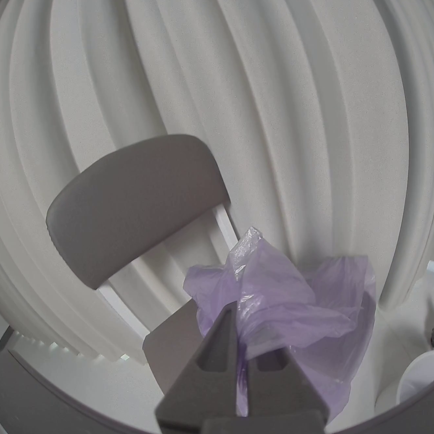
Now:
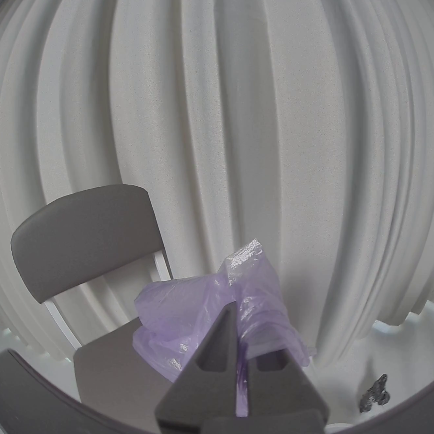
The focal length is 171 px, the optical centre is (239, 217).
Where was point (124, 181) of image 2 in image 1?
[170, 132]
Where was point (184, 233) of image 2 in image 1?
[256, 172]
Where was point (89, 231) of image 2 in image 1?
[146, 189]
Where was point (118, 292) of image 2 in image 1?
[182, 261]
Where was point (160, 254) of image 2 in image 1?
[222, 208]
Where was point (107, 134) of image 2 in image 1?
[144, 90]
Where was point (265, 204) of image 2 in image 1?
[338, 126]
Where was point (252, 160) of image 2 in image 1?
[323, 80]
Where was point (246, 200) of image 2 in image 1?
[328, 117]
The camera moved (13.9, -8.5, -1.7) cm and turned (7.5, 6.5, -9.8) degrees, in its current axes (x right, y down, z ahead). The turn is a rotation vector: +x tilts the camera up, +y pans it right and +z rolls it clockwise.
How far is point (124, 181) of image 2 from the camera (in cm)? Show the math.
Same point in image 1: (170, 132)
Lens distortion: too large to triangulate
Estimated depth ≈ 41.9 cm
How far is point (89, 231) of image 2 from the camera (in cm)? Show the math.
Same point in image 1: (146, 189)
Lens distortion: too large to triangulate
Estimated depth ≈ 32.2 cm
